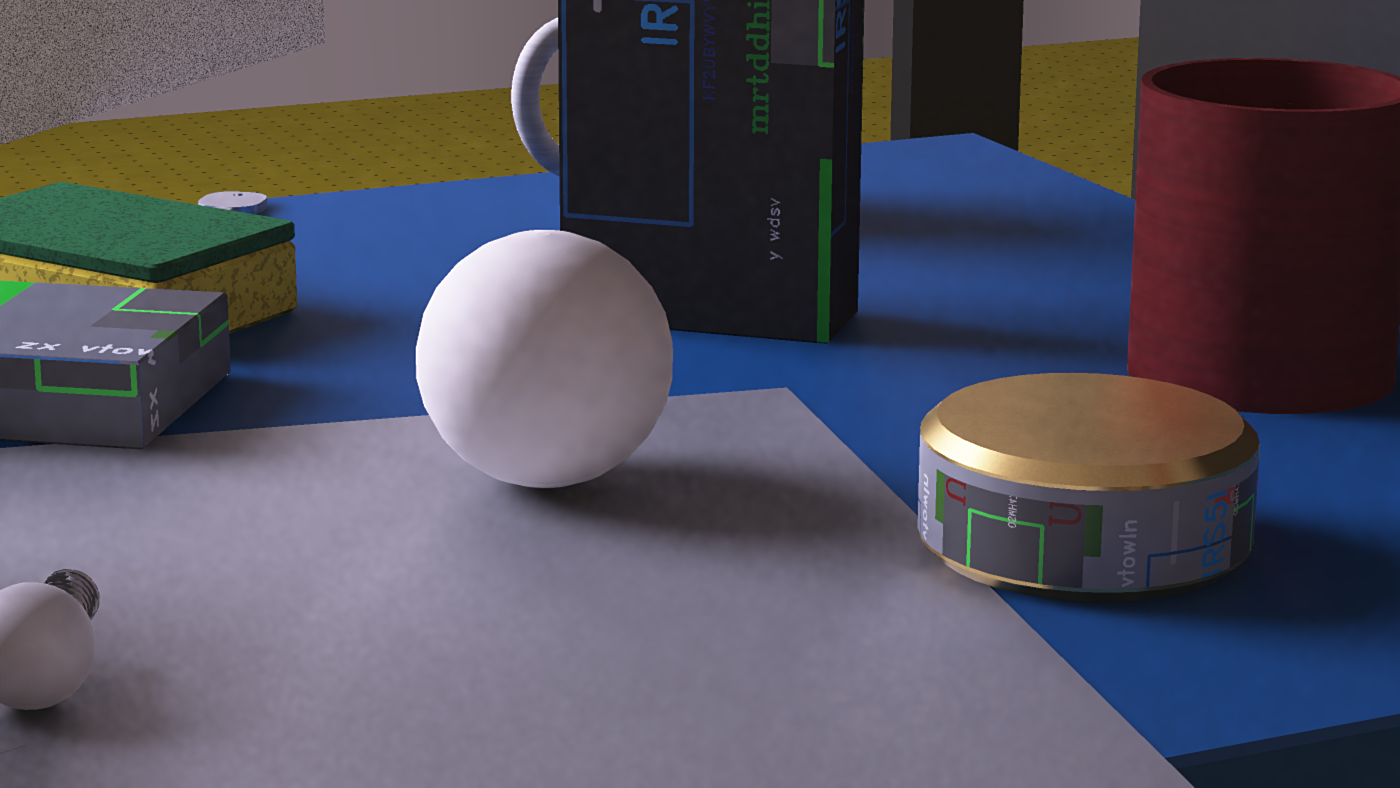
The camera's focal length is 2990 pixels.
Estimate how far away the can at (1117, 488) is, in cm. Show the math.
True size ~ 8.3 cm
Edge pixels: (919, 481), (1256, 493)
Apparent size = sqrt((1256 - 919)**2 + (493 - 481)**2) = 337 px
Distance from the camera = focal length * true size / apparent size = 2990 * 8.3 / 337 = 73.6 cm
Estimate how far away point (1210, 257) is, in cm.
86.8
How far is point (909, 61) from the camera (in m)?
2.541
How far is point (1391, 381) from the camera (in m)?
0.894
